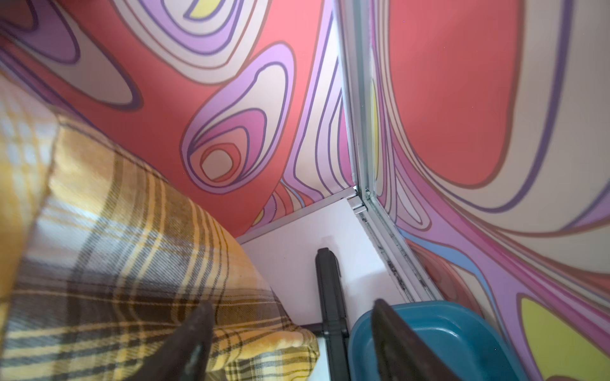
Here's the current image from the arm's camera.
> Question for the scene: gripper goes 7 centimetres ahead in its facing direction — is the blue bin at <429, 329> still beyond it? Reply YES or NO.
YES
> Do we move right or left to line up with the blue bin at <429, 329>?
Right
